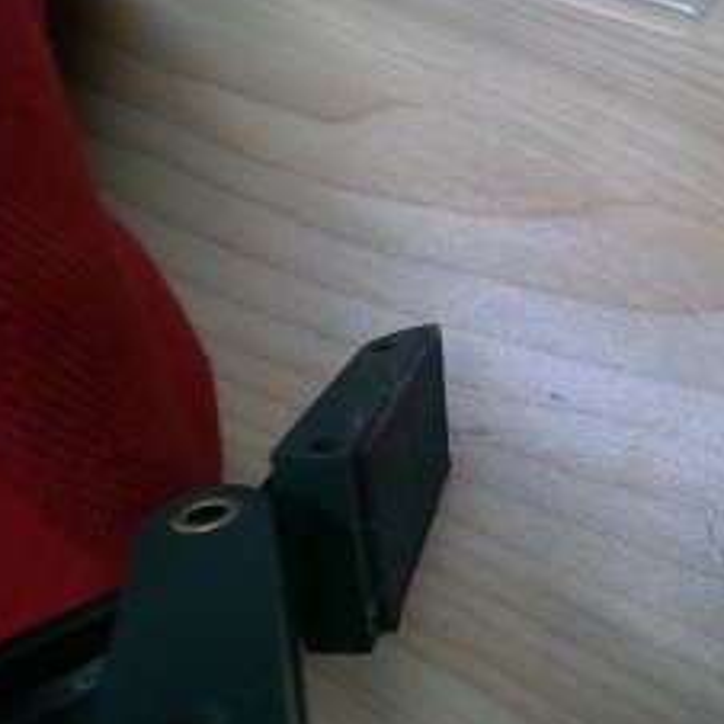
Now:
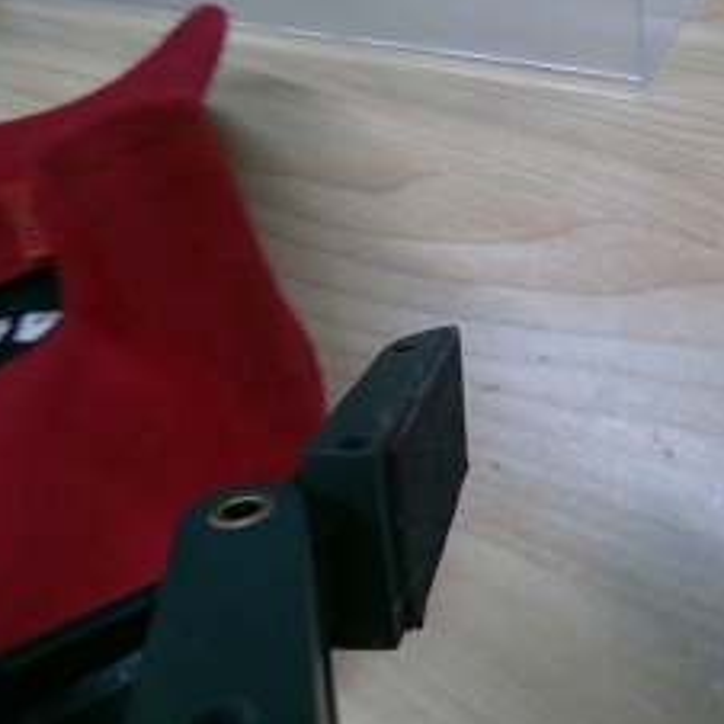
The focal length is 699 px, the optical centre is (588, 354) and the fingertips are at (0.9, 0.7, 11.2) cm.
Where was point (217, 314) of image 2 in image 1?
[78, 280]
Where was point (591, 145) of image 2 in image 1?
[625, 93]
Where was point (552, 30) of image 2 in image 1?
out of view
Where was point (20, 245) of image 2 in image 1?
out of view
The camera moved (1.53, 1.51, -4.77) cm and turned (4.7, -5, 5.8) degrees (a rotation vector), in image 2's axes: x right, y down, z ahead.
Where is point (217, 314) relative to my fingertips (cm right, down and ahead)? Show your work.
Match in image 1: (78, 280)
Lens distortion: small
Without the rotation = (78, 280) rotated by (-4.7, 5, -5.8) degrees = (165, 386)
Disparity in y = 386 - 314 = 72 px
Pixels from centre = 386 - 354 = 32 px
Depth = (focal length × move down - pixels from centre × move ahead) / disparity = (699 × 1.51 - 32 × (-4.77)) / 72 = (1055.49 - (-152.64)) / 72 = 1208.13 / 72 = 16.8 cm
Right of the camera = (x - centre x) × depth / focal length = (217 - 588) × 16.8 / 699 = -8.9 cm
Down from the camera = (y - centre y) × depth / focal length = (314 - 354) × 16.8 / 699 = -1.0 cm
Offset = (right, down, depth) - fingertips = (-8.9, -1.0, 16.8) - (0.9, 0.7, 11.2) = (-9.8, -1.7, 5.6) cm
If I closed now, would that point be between the fingertips? no
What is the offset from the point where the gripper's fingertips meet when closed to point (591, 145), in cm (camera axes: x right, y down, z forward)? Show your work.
Match in image 1: (625, 93)
Lens distortion: small
Without the rotation = (625, 93) rotated by (-4.7, 5, -5.8) degrees = (661, 150)
Disparity in x = 661 - 591 = 70 px
Pixels from centre = 661 - 588 = 73 px
Depth = (focal length × move right - pixels from centre × move ahead) / disparity = (699 × 1.53 - 73 × (-4.77)) / 70 = (1069.47 - (-348.21)) / 70 = 1417.68 / 70 = 20.3 cm
Right of the camera = (x - centre x) × depth / focal length = (591 - 588) × 20.3 / 699 = 0.1 cm
Down from the camera = (y - centre y) × depth / focal length = (145 - 354) × 20.3 / 699 = -6.1 cm
Offset = (right, down, depth) - fingertips = (0.1, -6.1, 20.3) - (0.9, 0.7, 11.2) = (-0.8, -6.8, 9.1) cm
If I closed now, would that point be between the fingertips? no
